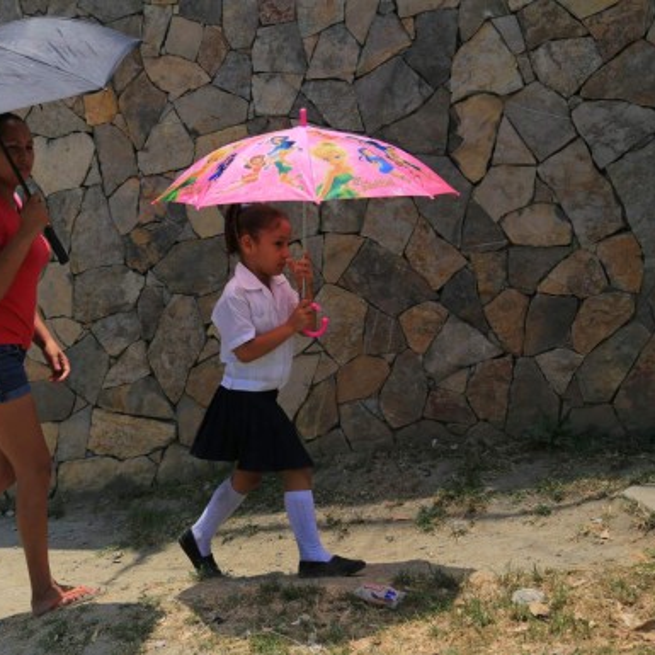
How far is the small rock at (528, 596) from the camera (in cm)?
342.6
